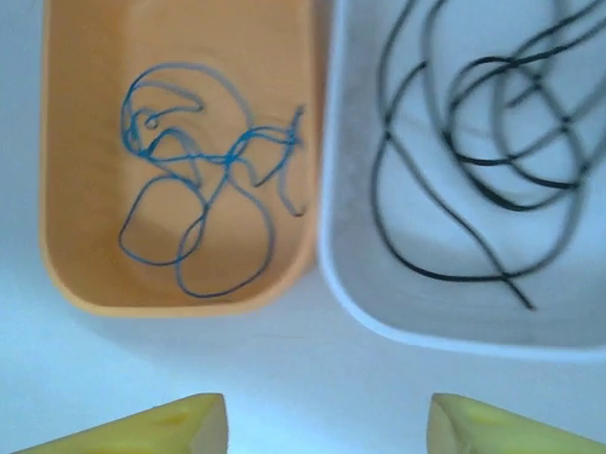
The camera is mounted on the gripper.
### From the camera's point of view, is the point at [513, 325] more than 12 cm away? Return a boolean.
true

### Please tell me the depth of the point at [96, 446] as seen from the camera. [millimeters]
It's about 71 mm away.

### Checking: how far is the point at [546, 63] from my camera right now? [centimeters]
26.7 cm, roughly.

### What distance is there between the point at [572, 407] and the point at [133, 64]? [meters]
0.350 m or so.

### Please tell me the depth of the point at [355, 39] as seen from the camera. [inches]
Depth: 10.4 in.

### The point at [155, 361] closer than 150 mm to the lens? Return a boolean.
false

